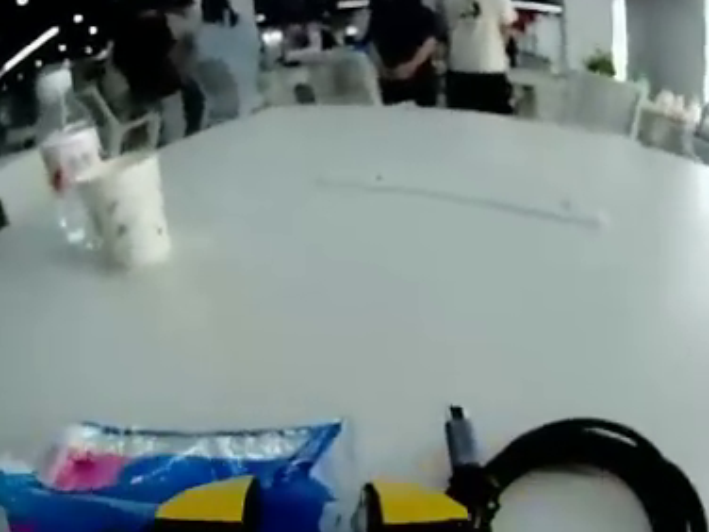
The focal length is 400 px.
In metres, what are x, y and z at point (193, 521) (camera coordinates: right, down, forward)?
(-0.035, 0.057, 0.071)

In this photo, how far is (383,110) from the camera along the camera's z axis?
873 mm

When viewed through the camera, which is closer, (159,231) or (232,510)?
(232,510)

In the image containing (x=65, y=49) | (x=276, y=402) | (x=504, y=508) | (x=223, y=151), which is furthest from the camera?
(x=65, y=49)

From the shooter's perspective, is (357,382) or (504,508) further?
(357,382)

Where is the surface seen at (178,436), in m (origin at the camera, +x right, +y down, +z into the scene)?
(-0.071, 0.069, 0.141)

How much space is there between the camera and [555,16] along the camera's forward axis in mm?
4040

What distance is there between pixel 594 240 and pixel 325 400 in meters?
0.262

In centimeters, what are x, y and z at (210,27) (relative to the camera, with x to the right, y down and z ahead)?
(-95.1, -172.6, 234.1)

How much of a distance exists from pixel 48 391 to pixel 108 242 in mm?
138

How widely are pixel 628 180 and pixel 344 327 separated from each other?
48.8 centimetres

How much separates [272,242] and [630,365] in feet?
0.827

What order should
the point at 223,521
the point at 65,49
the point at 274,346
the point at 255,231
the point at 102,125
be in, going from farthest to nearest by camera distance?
the point at 65,49
the point at 102,125
the point at 255,231
the point at 274,346
the point at 223,521

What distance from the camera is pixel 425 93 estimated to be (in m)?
2.330

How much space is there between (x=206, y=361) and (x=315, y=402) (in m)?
0.063

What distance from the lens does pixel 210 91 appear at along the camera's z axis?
7.809ft

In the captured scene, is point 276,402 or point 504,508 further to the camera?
point 276,402

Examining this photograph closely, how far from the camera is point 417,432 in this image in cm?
14.7

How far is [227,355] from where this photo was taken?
18.8 cm

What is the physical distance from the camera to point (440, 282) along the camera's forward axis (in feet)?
0.789

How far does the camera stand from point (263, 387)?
0.556 ft

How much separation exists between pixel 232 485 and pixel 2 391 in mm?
186

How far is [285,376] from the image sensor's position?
17.6 centimetres
